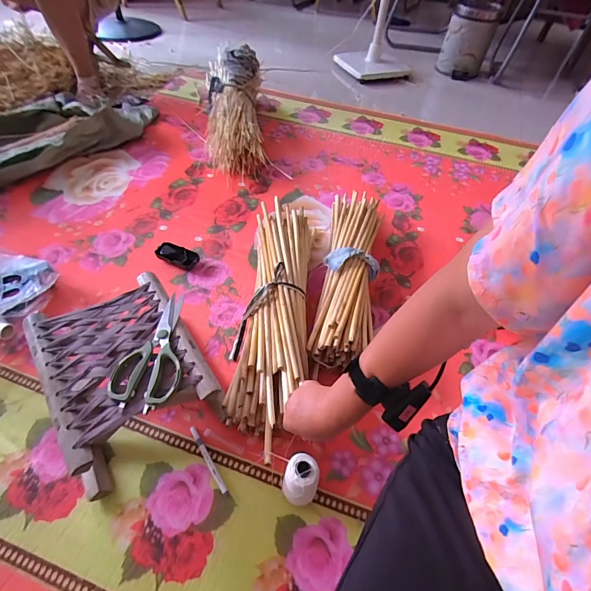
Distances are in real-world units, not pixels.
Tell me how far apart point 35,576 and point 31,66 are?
1651 millimetres

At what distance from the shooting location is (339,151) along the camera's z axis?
1.34 metres

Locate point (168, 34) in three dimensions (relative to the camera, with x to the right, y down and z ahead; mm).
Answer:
(-738, -1523, 2063)

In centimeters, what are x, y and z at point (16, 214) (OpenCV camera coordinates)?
(-77.7, -22.5, 98.7)

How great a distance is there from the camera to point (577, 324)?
0.615 ft

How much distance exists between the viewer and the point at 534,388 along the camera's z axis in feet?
0.76

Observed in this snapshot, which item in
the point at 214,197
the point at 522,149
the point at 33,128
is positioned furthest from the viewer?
the point at 522,149

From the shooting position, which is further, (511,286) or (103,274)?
(103,274)

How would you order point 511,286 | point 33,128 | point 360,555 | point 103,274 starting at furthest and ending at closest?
1. point 33,128
2. point 103,274
3. point 360,555
4. point 511,286

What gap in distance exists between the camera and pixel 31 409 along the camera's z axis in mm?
653

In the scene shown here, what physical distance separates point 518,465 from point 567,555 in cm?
10.5

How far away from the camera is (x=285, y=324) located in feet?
2.28

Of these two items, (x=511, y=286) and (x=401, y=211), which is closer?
(x=511, y=286)

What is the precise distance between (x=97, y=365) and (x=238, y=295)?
1.212 ft

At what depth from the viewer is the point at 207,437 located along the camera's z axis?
2.101 feet

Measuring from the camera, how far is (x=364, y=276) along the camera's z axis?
2.691 ft

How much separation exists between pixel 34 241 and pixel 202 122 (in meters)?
0.77

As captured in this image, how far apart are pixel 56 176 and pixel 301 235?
80.5cm

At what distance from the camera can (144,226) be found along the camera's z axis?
99.5 centimetres

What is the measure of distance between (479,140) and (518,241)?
5.000 ft

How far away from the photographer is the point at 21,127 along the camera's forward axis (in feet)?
4.06

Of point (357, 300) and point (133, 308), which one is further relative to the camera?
point (357, 300)

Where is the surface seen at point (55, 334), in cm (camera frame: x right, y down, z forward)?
(-39.3, 6.4, 57.9)
